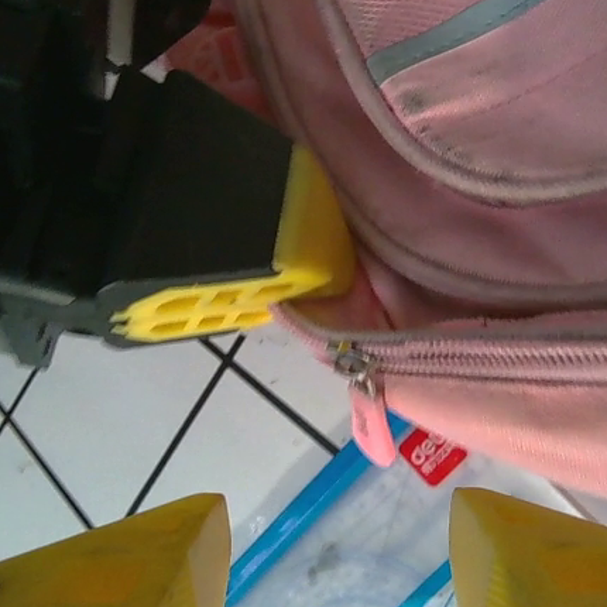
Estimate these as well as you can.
need to line the fingers up with the bag near [545, 143], which way, left or right? Reply in plain English. -> Relative to the gripper, the bag near [545, 143] is on the right.
How far in front of the end effector tip, along its axis, is the bag near [545, 143]? Reply in plain English. -> The approach-axis offset between the TCP and the bag near [545, 143] is 7 centimetres.
Should the gripper go up or down in the onboard camera view so it's aimed squarely at the bag near [545, 143]? Reply in plain English. -> In the camera picture, the jaws need to travel toward the bag near [545, 143] by going up.
